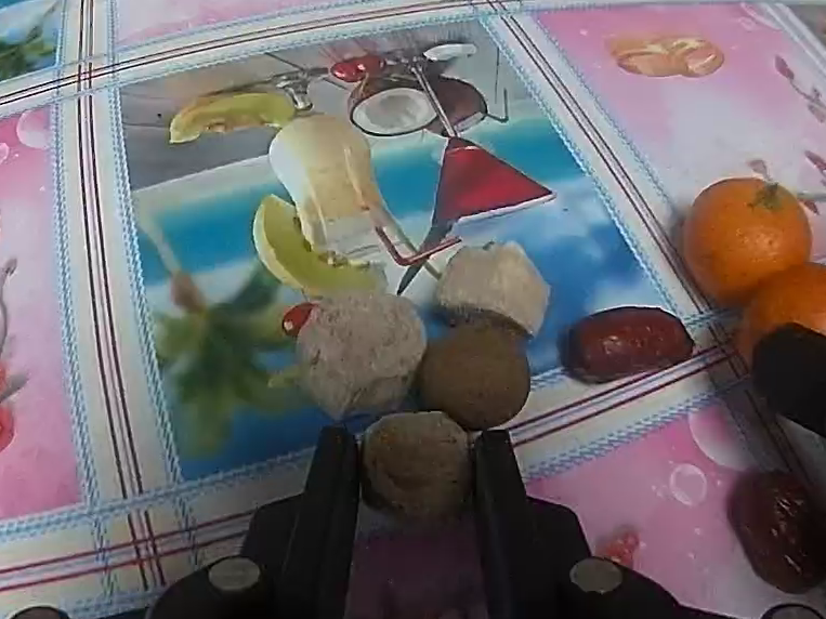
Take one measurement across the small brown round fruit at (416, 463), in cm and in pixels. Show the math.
Real size ≈ 2.1 cm
Endpoints: (416, 412), (416, 522)
Size in the image = 522 − 412 = 110 px
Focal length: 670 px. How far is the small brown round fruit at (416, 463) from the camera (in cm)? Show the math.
Distance from the camera = focal length × real size / size in the image = 670 × 2.1 / 110 = 12.8 cm
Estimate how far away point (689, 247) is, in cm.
16.2
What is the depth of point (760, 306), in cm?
13.4
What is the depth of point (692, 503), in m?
0.135
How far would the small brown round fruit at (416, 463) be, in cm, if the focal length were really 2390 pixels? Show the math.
Distance from the camera = focal length × real size / size in the image = 2390 × 2.1 / 110 = 45.6 cm
